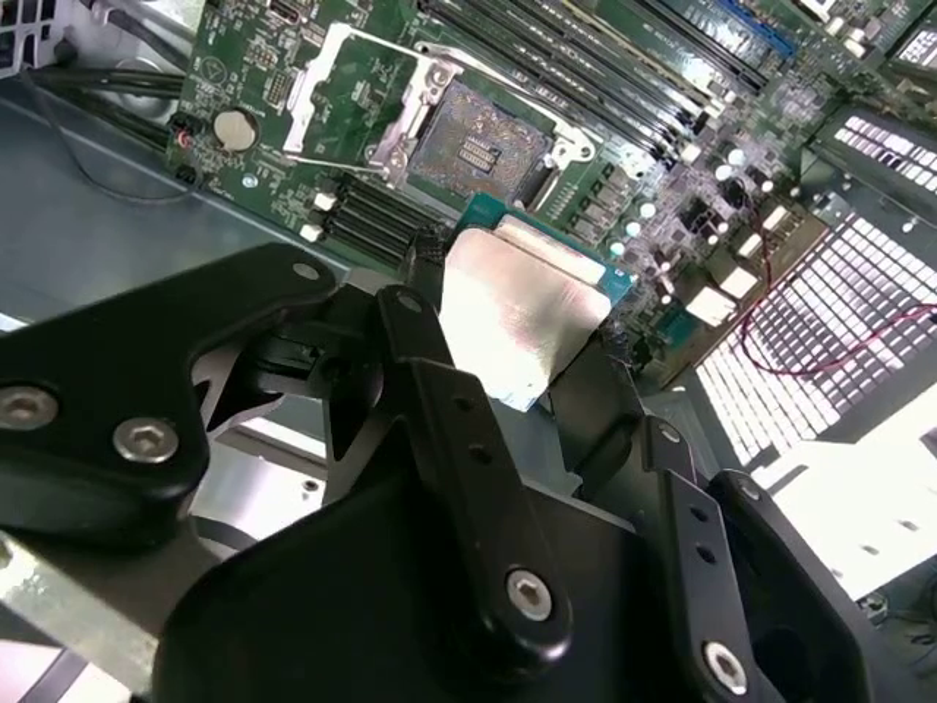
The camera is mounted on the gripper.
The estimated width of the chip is 2.2 inches.
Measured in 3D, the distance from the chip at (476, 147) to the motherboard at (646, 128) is 3.4 inches.
